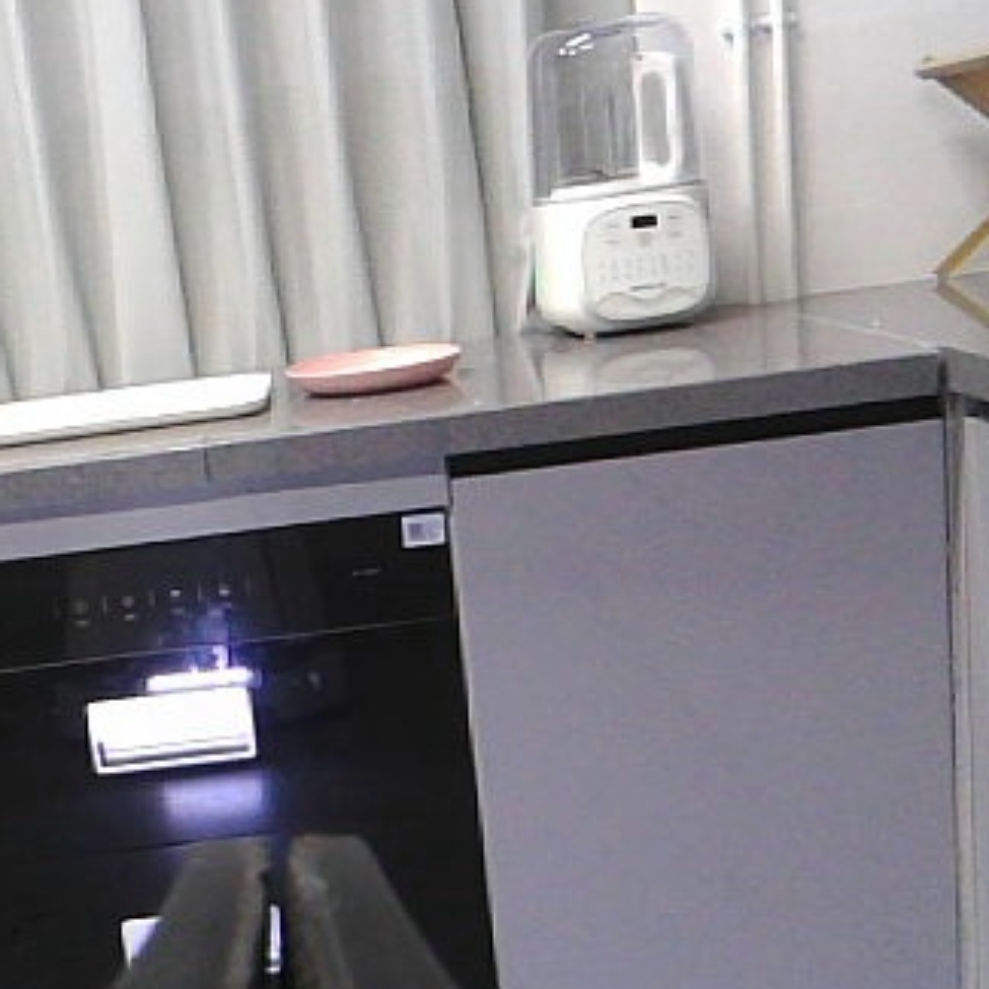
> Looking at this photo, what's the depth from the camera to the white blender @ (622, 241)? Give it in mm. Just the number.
1791
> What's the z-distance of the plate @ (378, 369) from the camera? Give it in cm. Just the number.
159.4
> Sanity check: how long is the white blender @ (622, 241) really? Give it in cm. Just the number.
36.1
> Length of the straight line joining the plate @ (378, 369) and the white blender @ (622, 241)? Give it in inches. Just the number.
15.8
